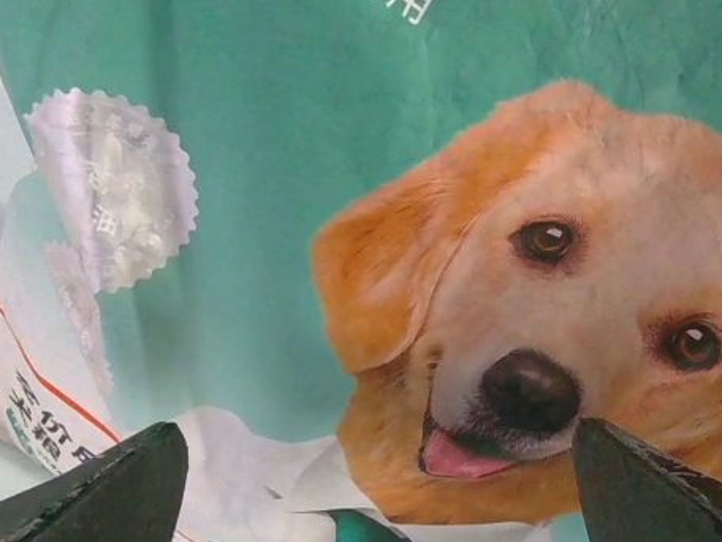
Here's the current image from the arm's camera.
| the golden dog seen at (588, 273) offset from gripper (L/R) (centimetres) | 4.1 right |
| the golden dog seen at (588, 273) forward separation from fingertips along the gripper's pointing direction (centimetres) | 1.4 |
